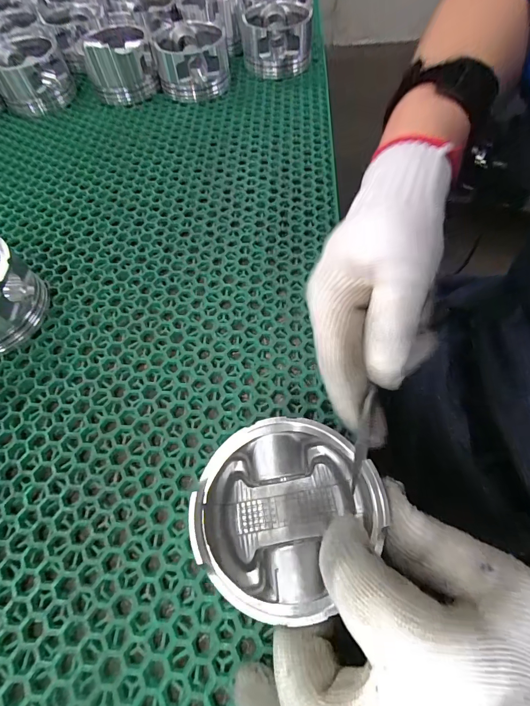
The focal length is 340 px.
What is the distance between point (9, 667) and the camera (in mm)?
159

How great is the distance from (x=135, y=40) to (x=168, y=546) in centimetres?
46.5

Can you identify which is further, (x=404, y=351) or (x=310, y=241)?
(x=310, y=241)

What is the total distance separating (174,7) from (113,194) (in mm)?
255

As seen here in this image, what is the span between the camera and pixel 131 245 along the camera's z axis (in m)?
0.281

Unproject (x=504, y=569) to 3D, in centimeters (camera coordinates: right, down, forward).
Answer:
(9.1, 8.2, 13.0)

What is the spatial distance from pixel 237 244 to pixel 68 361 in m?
0.154

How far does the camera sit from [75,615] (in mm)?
167

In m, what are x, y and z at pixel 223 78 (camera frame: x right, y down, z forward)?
(-0.044, -0.294, 0.366)

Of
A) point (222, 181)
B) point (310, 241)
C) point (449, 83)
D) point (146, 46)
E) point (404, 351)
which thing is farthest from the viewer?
point (146, 46)

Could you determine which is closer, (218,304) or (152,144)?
(218,304)

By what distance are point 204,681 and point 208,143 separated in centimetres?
40.2

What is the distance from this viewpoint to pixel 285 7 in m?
0.375

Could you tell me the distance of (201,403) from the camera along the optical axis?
220mm

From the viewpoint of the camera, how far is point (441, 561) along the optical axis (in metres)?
0.133

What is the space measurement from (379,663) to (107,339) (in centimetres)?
22.6

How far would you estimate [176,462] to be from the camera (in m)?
0.201

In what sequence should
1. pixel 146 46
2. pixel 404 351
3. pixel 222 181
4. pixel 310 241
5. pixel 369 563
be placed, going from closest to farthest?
pixel 369 563 → pixel 404 351 → pixel 310 241 → pixel 222 181 → pixel 146 46

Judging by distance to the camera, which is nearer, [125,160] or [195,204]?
[195,204]

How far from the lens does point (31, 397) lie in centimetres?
22.2

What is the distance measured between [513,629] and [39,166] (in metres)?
0.466

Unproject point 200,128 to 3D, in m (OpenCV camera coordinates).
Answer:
(-0.066, -0.230, 0.350)

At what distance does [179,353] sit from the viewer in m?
0.236
